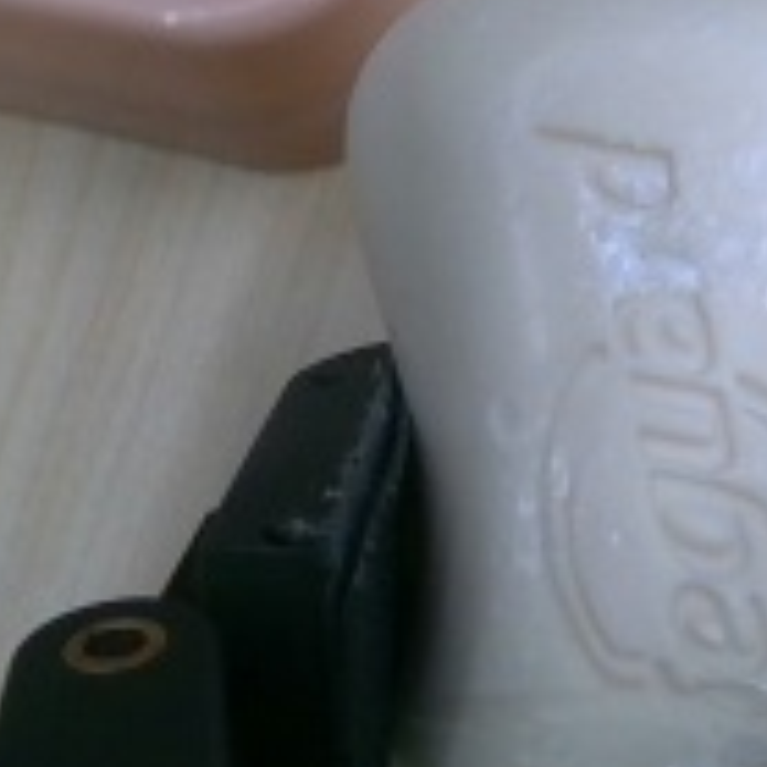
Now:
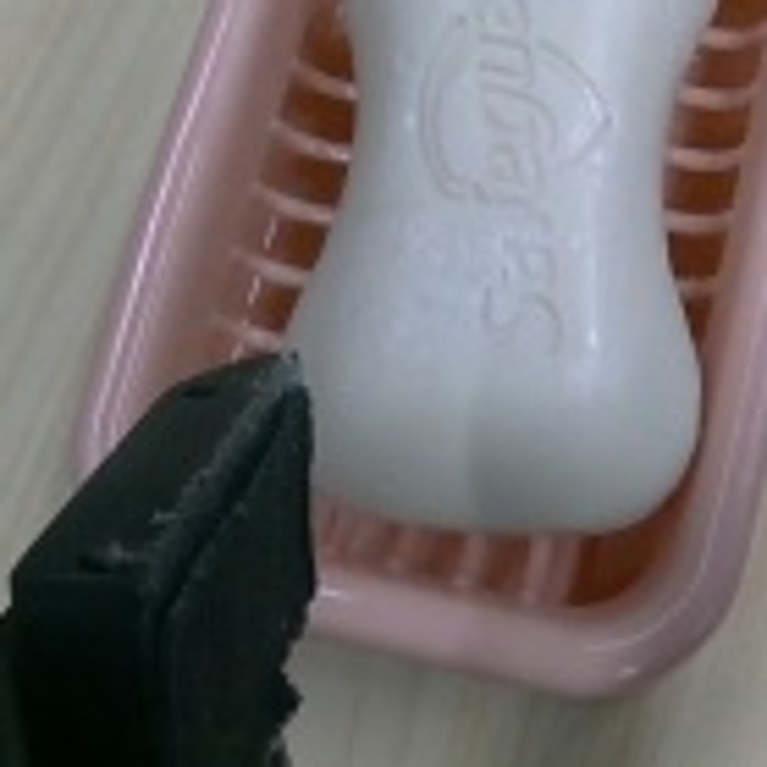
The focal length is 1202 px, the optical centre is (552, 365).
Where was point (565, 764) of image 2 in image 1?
[258, 222]
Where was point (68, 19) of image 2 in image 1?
out of view
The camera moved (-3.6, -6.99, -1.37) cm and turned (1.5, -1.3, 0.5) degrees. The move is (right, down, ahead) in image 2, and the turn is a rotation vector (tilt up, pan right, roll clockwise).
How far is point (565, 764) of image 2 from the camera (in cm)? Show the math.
Same point in image 1: (258, 222)
Lens distortion: small
Without the rotation = (258, 222) rotated by (-1.5, 1.3, -0.5) degrees = (286, 257)
Disparity in y = 257 - 764 = -507 px
Pixels from centre = 257 - 365 = -108 px
Depth = (focal length · move down - pixels from centre · move ahead) / disparity = (1202 · (-6.99) - (-108) · (-1.37)) / (-507) = (-8401.98 - 147.96) / (-507) = -8549.94 / (-507) = 16.9 cm
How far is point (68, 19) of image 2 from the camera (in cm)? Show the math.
Same point in image 1: out of view, so can't triangulate
Estimated depth ≈ 19.8 cm
